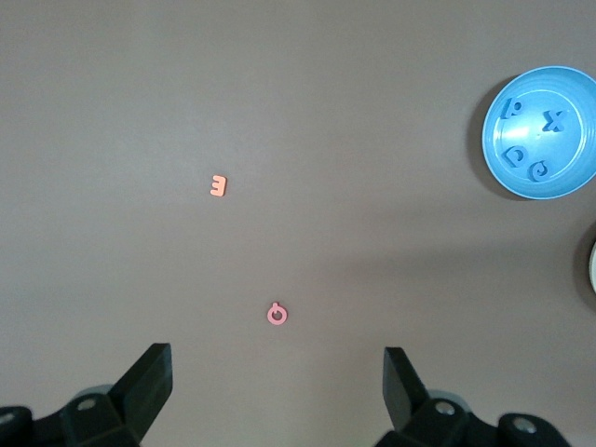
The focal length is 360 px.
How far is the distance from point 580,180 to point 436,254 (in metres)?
0.247

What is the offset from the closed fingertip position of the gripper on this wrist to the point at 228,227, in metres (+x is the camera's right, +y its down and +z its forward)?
(-0.110, -0.062, 0.438)

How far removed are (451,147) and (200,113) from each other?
40.6 centimetres

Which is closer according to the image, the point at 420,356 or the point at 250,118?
the point at 250,118

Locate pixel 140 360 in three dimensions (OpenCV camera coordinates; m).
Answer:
(-0.059, 0.049, 0.132)

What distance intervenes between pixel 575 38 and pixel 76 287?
0.904m

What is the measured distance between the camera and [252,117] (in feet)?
1.893

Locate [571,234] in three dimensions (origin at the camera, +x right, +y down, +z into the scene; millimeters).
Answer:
(448, 11, 593)

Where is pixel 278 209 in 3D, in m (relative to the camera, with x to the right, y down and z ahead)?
(-0.036, -0.030, 0.596)

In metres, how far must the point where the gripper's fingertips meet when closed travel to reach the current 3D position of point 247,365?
0.510

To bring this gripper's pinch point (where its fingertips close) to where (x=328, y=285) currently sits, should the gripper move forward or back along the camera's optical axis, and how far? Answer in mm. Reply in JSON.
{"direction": "forward", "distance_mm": 448}

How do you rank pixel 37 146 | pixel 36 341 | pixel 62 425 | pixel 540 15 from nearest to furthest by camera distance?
pixel 62 425
pixel 540 15
pixel 37 146
pixel 36 341

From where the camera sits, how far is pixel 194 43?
563mm

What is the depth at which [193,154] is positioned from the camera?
0.586 m

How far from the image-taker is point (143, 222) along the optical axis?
1.977 feet

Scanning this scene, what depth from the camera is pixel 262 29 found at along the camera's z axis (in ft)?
1.832

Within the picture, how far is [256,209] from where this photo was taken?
1.957ft

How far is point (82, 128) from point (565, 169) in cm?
78.1

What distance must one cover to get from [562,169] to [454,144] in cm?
17.6

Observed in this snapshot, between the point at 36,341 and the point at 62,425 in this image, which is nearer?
the point at 62,425

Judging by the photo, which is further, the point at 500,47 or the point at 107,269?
the point at 107,269

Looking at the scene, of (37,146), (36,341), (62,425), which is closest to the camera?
(62,425)

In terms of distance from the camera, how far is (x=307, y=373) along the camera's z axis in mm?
634

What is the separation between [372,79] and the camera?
566 mm

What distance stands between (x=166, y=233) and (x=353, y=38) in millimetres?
435

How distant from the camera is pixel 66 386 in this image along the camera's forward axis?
0.645 meters

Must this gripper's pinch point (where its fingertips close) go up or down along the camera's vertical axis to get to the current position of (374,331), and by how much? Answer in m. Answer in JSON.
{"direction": "down", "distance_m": 0.116}
